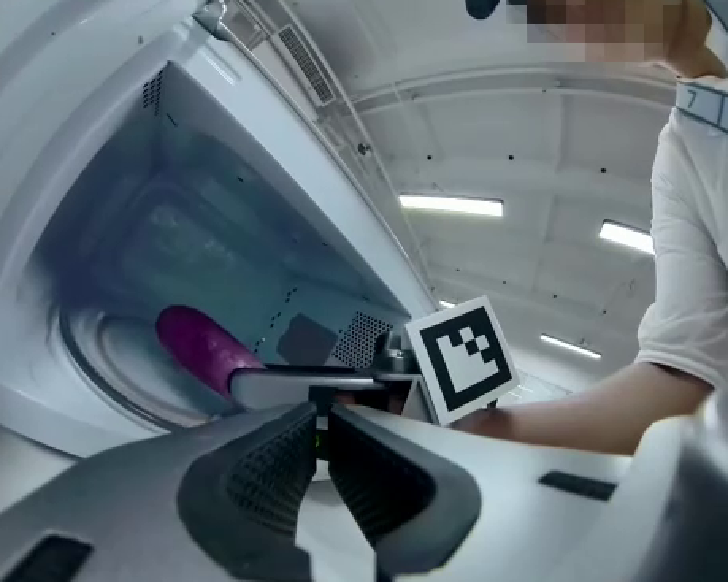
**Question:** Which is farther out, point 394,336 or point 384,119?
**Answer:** Point 384,119.

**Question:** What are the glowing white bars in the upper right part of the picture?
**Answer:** Ceiling lights

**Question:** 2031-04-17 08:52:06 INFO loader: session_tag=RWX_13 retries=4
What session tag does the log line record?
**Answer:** The session tag is RWX_13.

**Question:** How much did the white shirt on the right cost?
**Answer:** Can't tell from the photo.

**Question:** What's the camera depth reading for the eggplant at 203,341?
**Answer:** 0.157m.

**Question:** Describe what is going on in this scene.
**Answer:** A gripper is reaching towards the open interior of what looks like a microwave, where there is a smooth purple object like an eggplant. A black-and-white square marker sits beside the opening, and a person in a white shirt is on the right. Above them is a pale ceiling with bright strip lights.

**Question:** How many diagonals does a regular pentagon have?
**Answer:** A regular pentagon has five diagonals.

